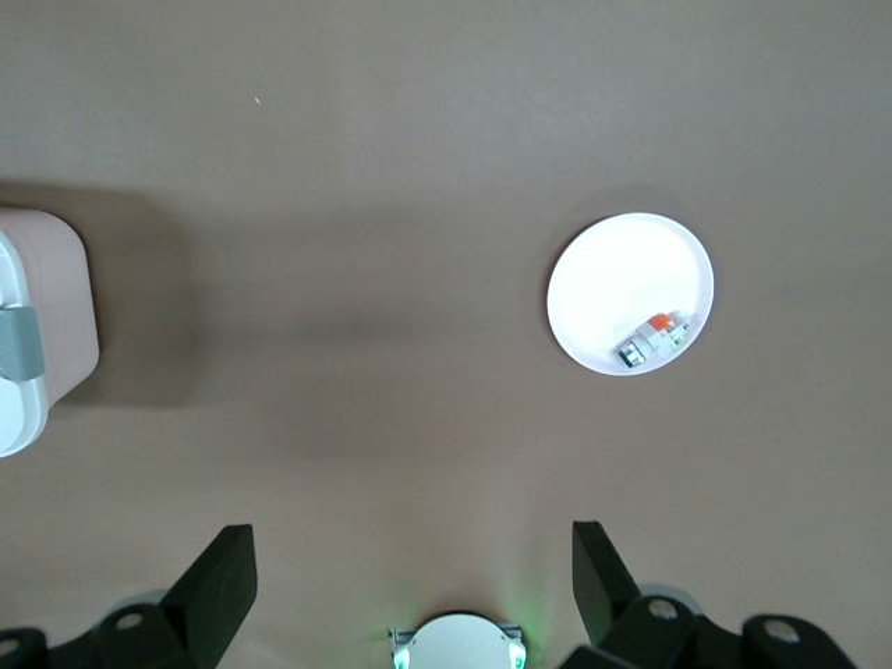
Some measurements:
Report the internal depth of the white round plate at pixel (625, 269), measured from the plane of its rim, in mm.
around 12 mm
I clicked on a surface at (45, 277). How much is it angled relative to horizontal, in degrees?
around 79 degrees
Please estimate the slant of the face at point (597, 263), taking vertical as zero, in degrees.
around 88 degrees
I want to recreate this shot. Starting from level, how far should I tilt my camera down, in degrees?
around 72 degrees
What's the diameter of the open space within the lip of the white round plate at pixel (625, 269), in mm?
around 174 mm
